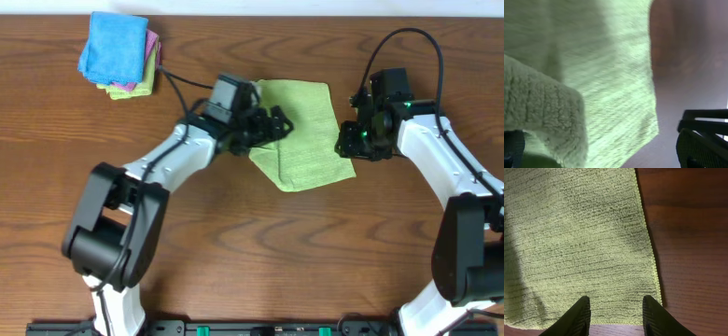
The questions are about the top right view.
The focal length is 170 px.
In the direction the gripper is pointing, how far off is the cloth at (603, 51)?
10.3 cm
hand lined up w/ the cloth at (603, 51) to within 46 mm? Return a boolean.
True
